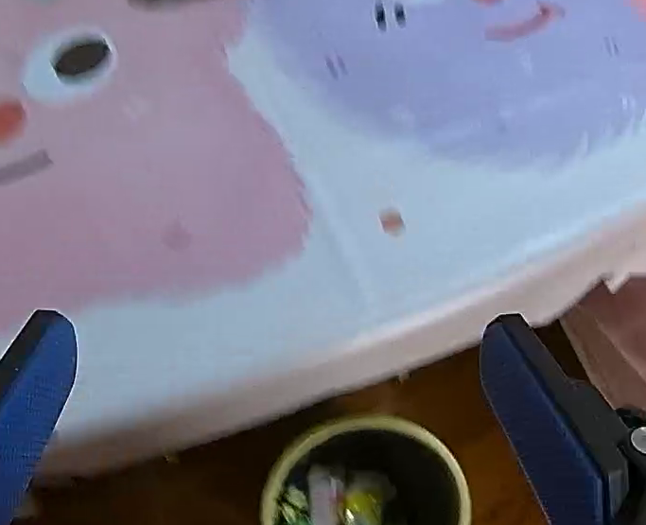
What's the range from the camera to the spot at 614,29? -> 0.422 metres
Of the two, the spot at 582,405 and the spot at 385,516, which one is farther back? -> the spot at 385,516
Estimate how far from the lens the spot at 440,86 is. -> 0.381 metres
